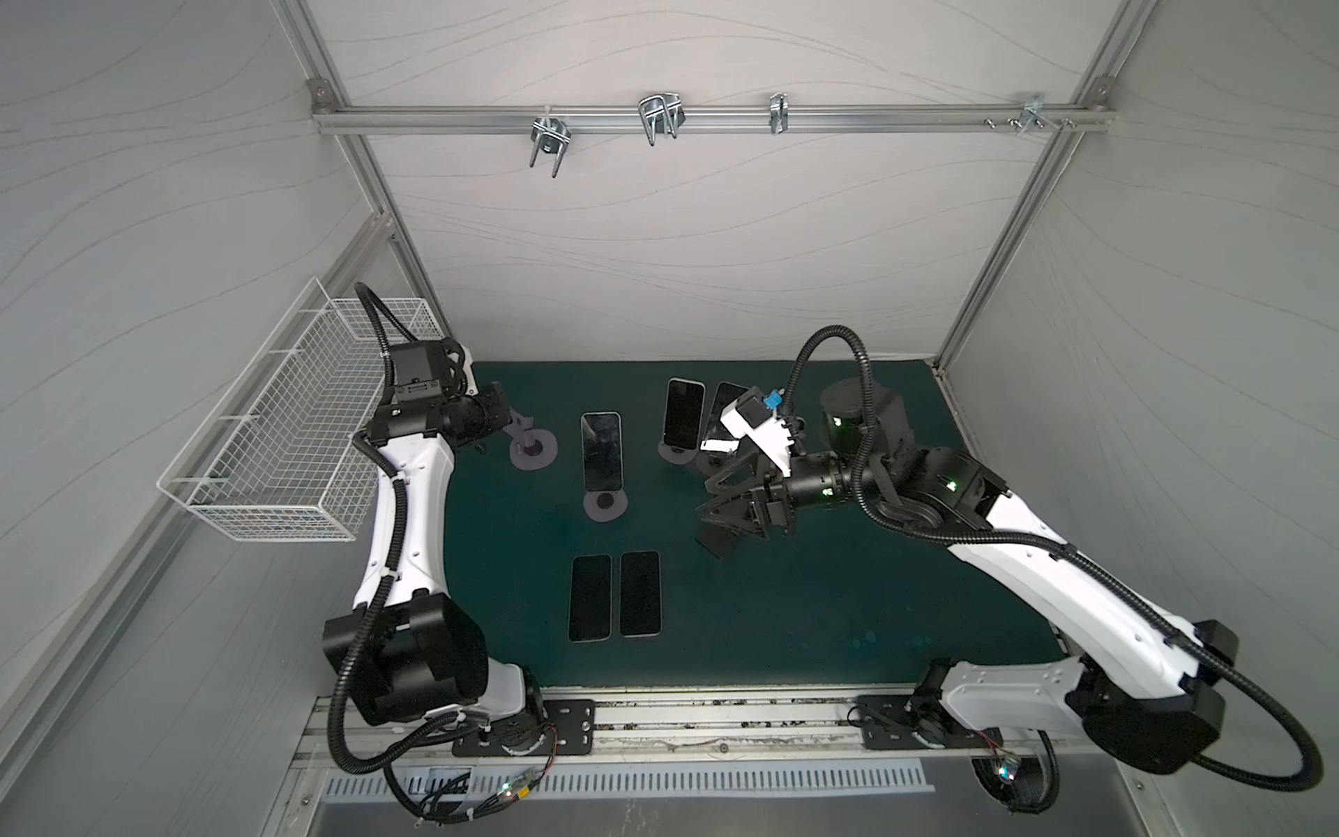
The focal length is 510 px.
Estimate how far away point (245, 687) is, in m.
0.650
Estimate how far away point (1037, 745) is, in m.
0.732
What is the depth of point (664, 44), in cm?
76.9
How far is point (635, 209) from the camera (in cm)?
96.3
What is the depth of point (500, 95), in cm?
81.5
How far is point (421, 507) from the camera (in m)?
0.474
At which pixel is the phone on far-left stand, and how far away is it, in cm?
(602, 441), 93.5 cm
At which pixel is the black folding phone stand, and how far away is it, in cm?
(721, 540), 93.4 cm
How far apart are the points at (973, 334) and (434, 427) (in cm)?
115.1
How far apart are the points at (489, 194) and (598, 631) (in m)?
0.798
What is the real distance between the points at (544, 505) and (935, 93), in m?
0.995
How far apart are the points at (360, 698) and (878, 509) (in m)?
0.470
